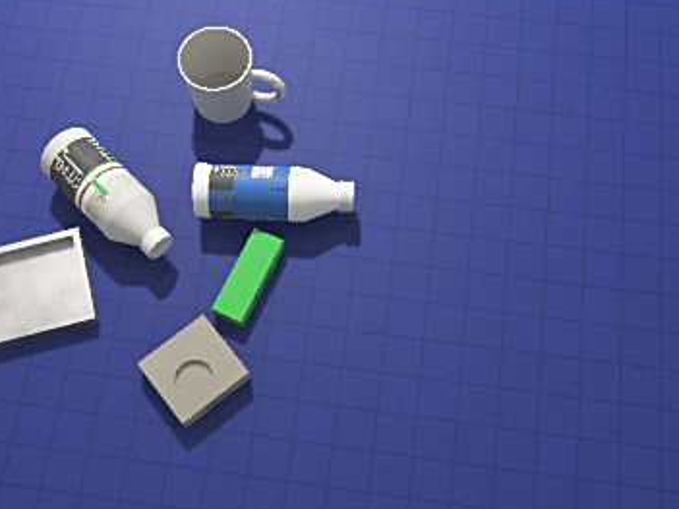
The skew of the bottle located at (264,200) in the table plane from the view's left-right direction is 2°.
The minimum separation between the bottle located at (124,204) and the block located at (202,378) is 7.8 cm.
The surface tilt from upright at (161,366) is 90°.
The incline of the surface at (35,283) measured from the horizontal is 0°.
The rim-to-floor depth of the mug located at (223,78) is 6.7 cm.
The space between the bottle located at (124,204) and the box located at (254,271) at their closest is 6.7 cm.
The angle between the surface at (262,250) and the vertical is 89°.
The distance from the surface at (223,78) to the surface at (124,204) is 20.3 cm.
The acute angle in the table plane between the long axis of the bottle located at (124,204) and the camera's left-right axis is 45°.
